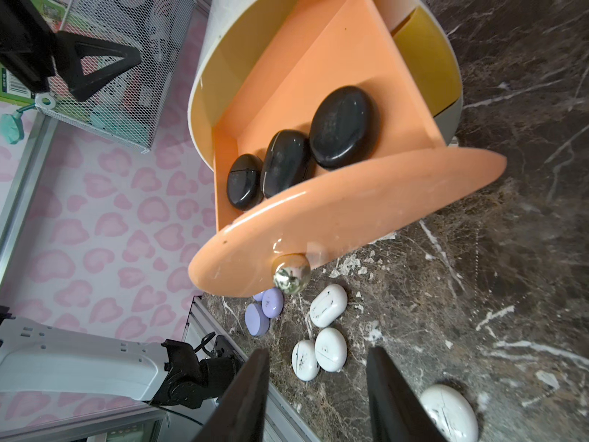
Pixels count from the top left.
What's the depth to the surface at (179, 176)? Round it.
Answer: Maybe 71cm.
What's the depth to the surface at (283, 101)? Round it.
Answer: Maybe 23cm.
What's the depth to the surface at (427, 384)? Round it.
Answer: Maybe 24cm.
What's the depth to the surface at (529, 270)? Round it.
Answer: Maybe 20cm.
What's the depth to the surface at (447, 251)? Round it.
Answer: Maybe 26cm.
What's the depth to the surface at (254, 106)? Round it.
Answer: Maybe 25cm.
